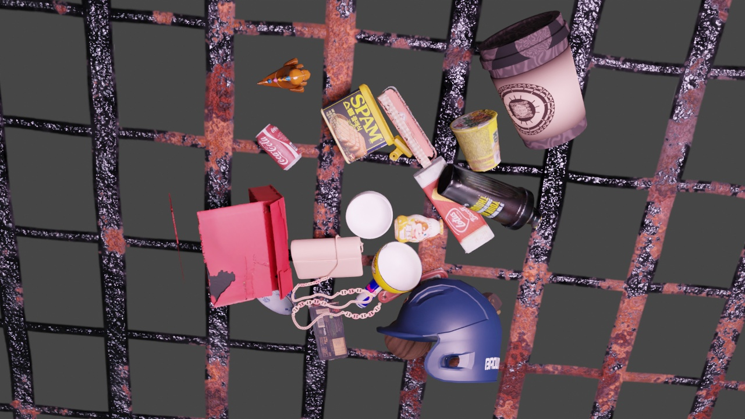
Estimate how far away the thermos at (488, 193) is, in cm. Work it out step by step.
Edge pixels: (438, 181), (540, 216)
True size across the view ≈ 23.1 cm
Apparent size = √((540 − 438)² + (216 − 181)²) = 108 px
Focal length ≈ 530 px
Distance from the camera = focal length × true size / apparent size = 530 × 23.1 / 108 = 113.4 cm
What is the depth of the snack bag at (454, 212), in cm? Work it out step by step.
Edge pixels: (426, 166), (480, 246)
True size across the view ≈ 21.7 cm
Apparent size = √((480 − 426)² + (246 − 166)²) = 97 px
Distance from the camera = focal length × true size / apparent size = 530 × 21.7 / 97 = 118.6 cm
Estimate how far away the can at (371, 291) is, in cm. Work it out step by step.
Edge pixels: (378, 283), (357, 305)
True size across the view ≈ 7.1 cm
Apparent size = √((378 − 357)² + (305 − 283)²) = 30 px
Distance from the camera = focal length × true size / apparent size = 530 × 7.1 / 30 = 125.4 cm
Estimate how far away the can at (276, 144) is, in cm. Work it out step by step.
Edge pixels: (261, 129), (295, 163)
True size across the view ≈ 10.3 cm
Apparent size = √((295 − 261)² + (163 − 129)²) = 48 px
Distance from the camera = focal length × true size / apparent size = 530 × 10.3 / 48 = 113.7 cm
